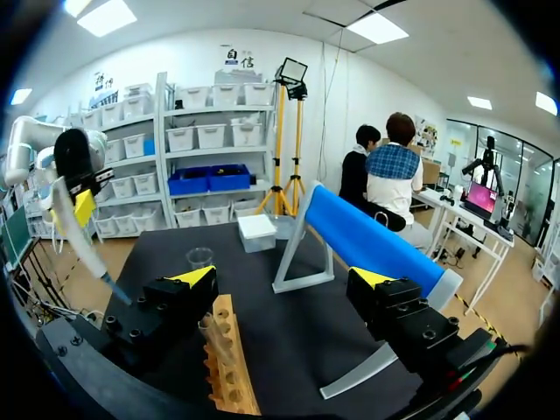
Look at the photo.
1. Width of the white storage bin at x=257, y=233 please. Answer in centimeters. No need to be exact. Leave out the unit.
11
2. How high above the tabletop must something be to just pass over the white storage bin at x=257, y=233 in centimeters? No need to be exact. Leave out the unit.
7
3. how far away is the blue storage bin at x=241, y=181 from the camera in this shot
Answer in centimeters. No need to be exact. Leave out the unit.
179
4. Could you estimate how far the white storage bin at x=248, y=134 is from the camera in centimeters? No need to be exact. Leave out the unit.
168
